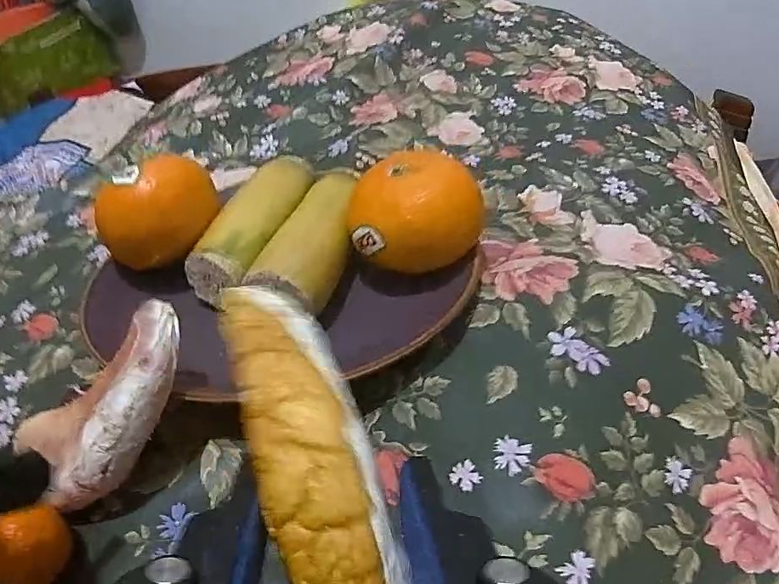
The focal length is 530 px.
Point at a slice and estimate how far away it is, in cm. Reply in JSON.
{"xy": [324, 508], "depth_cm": 9.0}
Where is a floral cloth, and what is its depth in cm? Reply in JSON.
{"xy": [635, 405], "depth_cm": 18.9}
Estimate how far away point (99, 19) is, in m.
1.299
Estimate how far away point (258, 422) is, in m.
0.102
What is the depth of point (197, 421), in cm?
20.7
